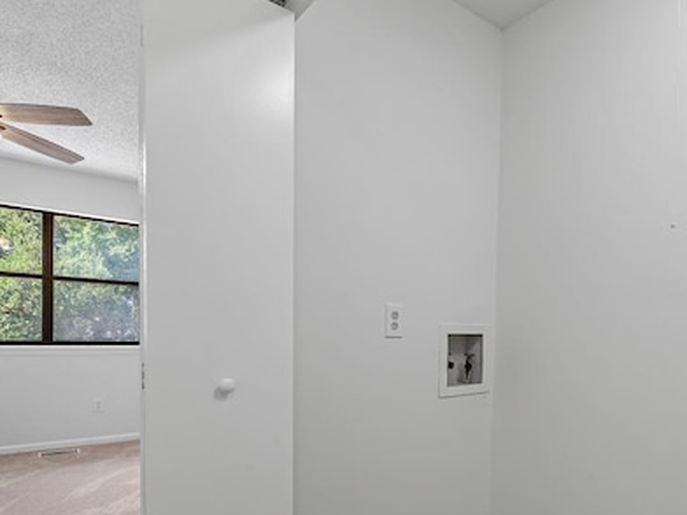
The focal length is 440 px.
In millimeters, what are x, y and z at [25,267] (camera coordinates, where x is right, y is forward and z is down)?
(-2956, 4579, 118)

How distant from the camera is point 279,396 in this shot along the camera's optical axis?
129 centimetres

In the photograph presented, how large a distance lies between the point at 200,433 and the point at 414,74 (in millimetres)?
1528

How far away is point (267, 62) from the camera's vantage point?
1.37 m

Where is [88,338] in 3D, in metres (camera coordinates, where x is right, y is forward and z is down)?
(-2.55, 4.81, 0.85)

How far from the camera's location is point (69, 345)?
4633mm

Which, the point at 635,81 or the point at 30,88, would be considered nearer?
the point at 635,81

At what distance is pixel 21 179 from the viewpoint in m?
4.56

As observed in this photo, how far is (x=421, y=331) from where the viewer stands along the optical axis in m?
1.79

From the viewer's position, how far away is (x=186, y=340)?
1.19 meters

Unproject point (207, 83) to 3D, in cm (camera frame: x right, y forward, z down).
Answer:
(-35, 128, -46)

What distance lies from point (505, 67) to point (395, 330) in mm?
1374

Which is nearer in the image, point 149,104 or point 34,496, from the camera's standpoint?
point 149,104

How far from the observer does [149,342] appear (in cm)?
115

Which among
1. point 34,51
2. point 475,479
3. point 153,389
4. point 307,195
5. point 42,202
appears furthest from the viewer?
point 42,202

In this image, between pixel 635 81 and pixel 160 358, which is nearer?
pixel 160 358

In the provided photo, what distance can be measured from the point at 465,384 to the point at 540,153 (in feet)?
3.53

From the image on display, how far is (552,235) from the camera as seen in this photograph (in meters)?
1.80

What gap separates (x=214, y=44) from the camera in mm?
1299

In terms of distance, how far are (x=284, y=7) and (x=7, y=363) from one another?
443 cm

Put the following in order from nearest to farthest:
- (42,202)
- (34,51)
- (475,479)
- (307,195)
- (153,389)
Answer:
(153,389), (307,195), (475,479), (34,51), (42,202)

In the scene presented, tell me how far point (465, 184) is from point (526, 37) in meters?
0.74

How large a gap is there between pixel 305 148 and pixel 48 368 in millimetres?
4201
